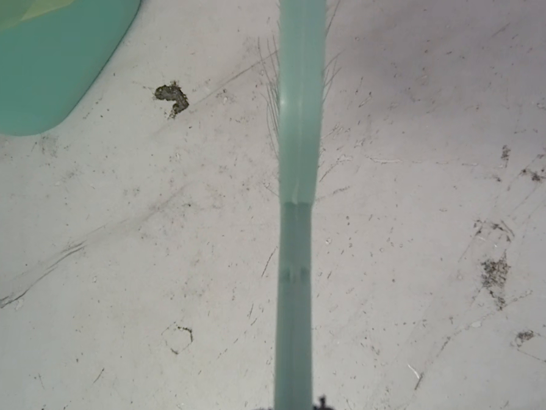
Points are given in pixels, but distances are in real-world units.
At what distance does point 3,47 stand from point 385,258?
27.0 cm

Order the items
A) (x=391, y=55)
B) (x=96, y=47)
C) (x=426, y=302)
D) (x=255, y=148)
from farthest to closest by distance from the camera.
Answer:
1. (x=96, y=47)
2. (x=255, y=148)
3. (x=391, y=55)
4. (x=426, y=302)

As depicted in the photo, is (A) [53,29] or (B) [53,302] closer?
(A) [53,29]

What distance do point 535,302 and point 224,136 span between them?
0.735 feet

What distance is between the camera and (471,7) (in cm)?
25.9

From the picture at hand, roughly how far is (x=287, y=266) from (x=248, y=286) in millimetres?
194

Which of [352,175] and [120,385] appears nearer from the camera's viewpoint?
[352,175]

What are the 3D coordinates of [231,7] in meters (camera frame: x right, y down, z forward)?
(-0.031, -0.142, 0.314)

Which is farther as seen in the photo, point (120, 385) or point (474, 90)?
point (120, 385)

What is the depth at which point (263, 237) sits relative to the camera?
0.946 ft

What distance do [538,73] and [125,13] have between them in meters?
0.296

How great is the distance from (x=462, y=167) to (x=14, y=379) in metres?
0.373

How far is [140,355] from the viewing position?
0.310 m

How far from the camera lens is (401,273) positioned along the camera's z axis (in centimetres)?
25.8

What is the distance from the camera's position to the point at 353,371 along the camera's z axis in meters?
0.261

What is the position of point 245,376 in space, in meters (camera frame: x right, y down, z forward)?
(-0.018, 0.108, 0.283)

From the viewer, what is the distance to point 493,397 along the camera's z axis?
0.773 feet

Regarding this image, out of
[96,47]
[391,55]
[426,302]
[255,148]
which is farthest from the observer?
[96,47]

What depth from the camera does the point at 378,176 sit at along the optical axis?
26.8 cm

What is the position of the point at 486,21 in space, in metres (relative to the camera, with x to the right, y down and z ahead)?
(0.137, -0.110, 0.255)

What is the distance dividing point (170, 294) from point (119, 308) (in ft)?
0.148

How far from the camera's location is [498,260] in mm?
241

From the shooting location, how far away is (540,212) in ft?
0.776
